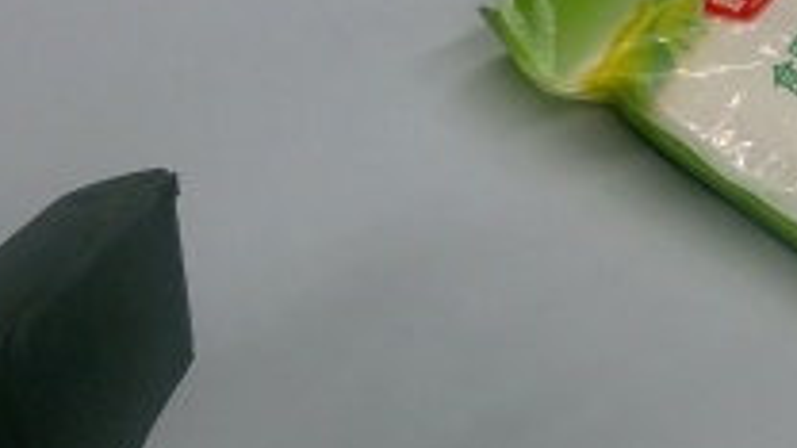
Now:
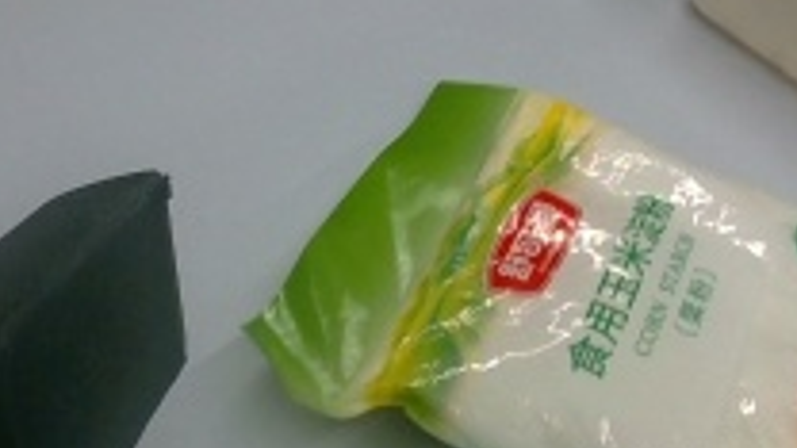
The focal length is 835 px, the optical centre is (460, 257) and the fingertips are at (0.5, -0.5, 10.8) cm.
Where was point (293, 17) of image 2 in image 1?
out of view
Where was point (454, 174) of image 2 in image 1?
out of view
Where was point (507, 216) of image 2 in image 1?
out of view
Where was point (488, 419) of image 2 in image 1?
[695, 113]
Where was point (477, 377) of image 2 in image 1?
[686, 80]
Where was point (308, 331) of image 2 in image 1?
[534, 26]
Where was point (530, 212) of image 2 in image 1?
out of view
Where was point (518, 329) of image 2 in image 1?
[727, 48]
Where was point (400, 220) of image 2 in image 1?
out of view
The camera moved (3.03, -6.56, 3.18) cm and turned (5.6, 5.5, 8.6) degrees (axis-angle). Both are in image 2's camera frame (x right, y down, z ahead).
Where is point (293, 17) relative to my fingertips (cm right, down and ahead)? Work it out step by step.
In image 1: out of view, so can't triangulate
Depth by eye ≈ 33.2 cm
Right of the camera = (x - centre x) · depth / focal length = (293 - 460) · 33.2 / 835 = -6.6 cm
Down from the camera = (y - centre y) · depth / focal length = (17 - 257) · 33.2 / 835 = -9.5 cm
From the fingertips = (right, down, depth) - fingertips = (-6.6, -9.5, 33.2) - (0.5, -0.5, 10.8) = (-7.1, -9.0, 22.4) cm
Between the fingers? no
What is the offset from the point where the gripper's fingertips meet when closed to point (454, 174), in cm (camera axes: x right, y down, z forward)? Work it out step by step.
In image 1: out of view, so can't triangulate
Depth by eye ≈ 26.3 cm
Right of the camera = (x - centre x) · depth / focal length = (454 - 460) · 26.3 / 835 = -0.2 cm
Down from the camera = (y - centre y) · depth / focal length = (174 - 257) · 26.3 / 835 = -2.6 cm
From the fingertips = (right, down, depth) - fingertips = (-0.2, -2.6, 26.3) - (0.5, -0.5, 10.8) = (-0.7, -2.1, 15.5) cm
Between the fingers? no
